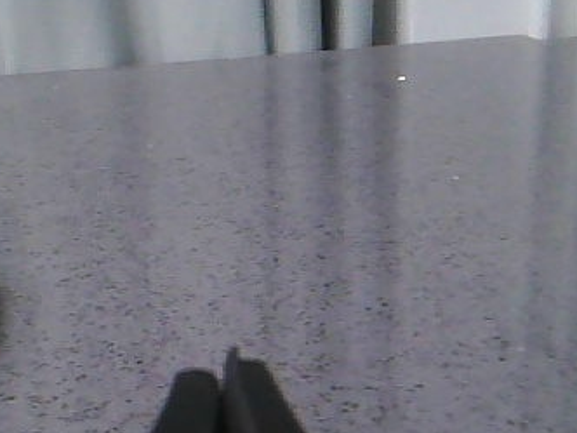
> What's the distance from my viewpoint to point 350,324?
I'd say 32.7 cm.
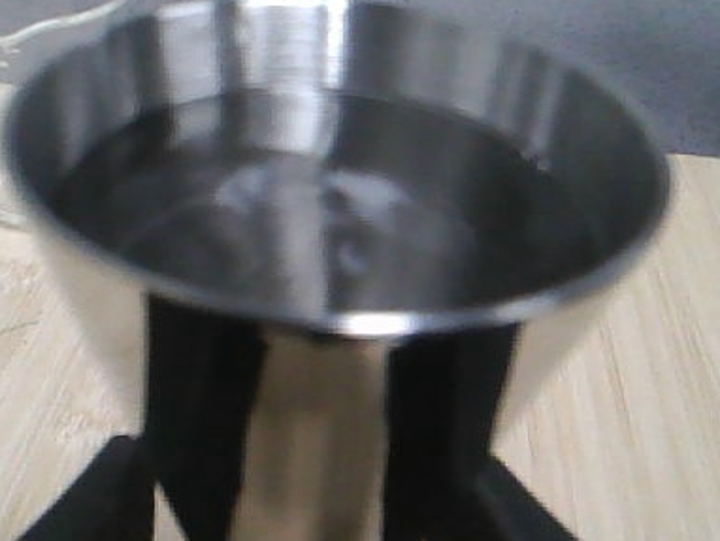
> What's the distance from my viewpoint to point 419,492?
I'd say 8.5 cm.
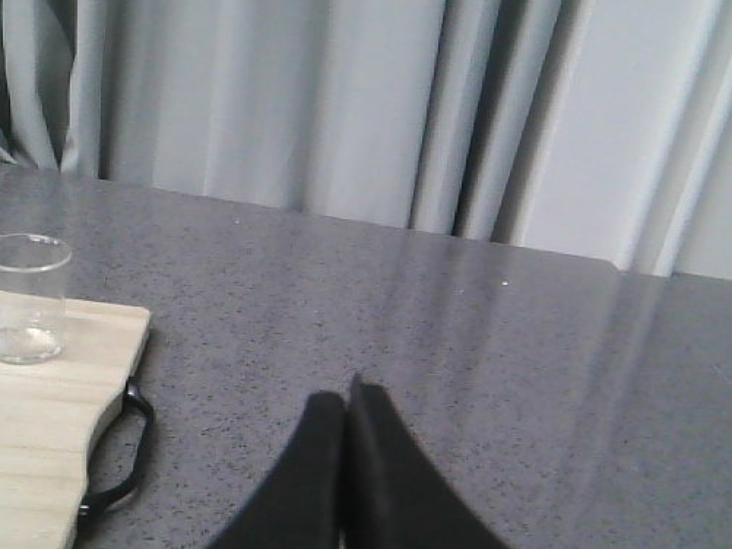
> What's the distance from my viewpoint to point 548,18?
I'd say 72.8 cm.
